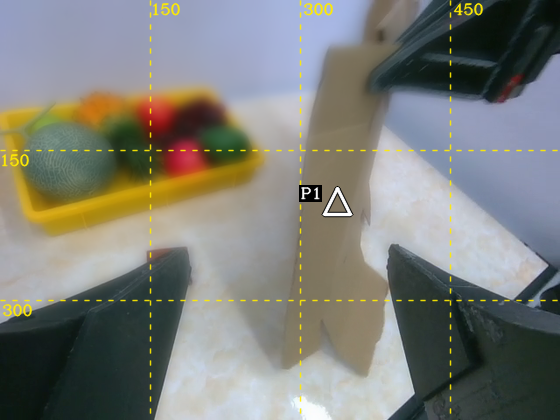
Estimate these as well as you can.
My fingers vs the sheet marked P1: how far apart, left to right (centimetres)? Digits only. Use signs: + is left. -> -4.2
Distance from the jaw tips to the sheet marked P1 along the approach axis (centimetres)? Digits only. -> 10.6
